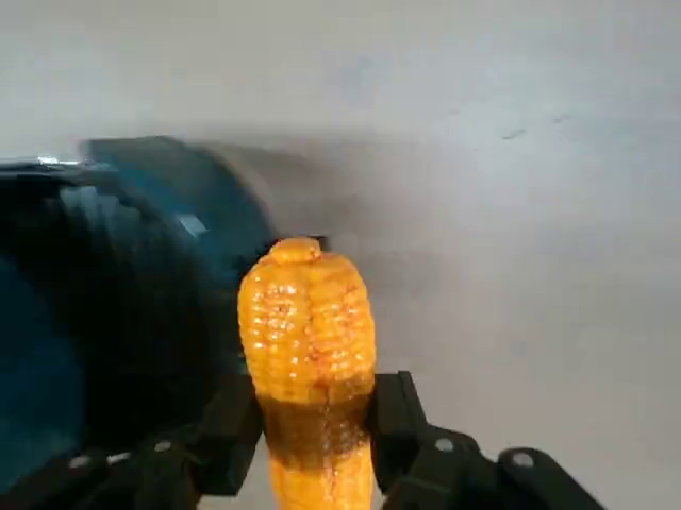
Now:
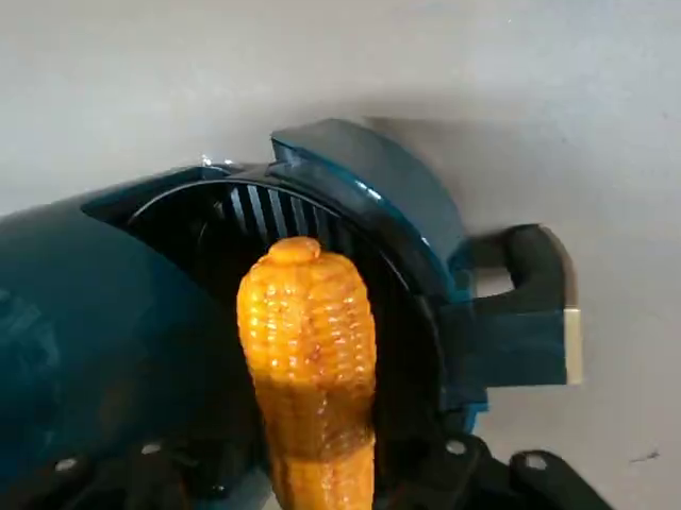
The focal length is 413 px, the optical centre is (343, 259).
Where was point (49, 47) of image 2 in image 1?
out of view
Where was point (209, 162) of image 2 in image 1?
[53, 162]
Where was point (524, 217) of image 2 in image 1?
[320, 231]
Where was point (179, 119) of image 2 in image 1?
[23, 119]
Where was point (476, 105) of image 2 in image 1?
[283, 141]
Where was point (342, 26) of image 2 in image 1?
[179, 63]
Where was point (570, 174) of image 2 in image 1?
[352, 200]
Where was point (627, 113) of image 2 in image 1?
[387, 159]
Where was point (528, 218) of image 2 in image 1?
[323, 232]
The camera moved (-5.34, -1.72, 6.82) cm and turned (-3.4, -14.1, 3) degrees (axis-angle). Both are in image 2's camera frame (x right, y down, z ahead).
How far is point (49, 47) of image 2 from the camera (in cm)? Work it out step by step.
Same point in image 1: out of view, so can't triangulate
Depth ~ 32.3 cm
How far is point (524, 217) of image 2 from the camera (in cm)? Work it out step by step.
Same point in image 1: (320, 231)
Lens distortion: small
With the camera's turn undone = (320, 231) rotated by (3.4, 14.1, -3) degrees = (421, 204)
Shift in x = 421 - 524 = -103 px
Pixels from centre = 421 - 343 = 78 px
Depth = (focal length * move right - pixels from centre * move ahead) / shift = (413 * (-5.34) - 78 * 6.82) / (-103) = (-2205.42 - 531.96) / (-103) = -2737.38 / (-103) = 26.6 cm
